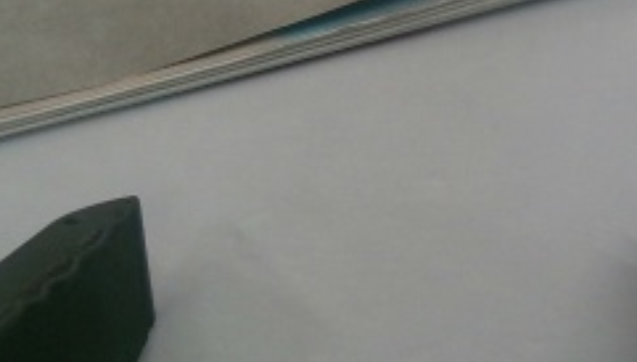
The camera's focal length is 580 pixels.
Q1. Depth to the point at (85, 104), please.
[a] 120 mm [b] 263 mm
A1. a

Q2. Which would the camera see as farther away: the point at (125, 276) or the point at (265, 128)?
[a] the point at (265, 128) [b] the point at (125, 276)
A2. a

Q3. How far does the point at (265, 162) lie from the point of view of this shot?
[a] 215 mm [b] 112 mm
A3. b

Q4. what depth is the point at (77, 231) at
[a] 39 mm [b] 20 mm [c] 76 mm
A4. c

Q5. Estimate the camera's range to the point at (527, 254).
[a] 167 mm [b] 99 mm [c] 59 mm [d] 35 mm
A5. b

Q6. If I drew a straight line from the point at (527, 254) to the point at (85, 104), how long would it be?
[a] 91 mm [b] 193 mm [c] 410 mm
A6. a

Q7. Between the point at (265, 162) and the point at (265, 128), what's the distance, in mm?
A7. 8 mm.

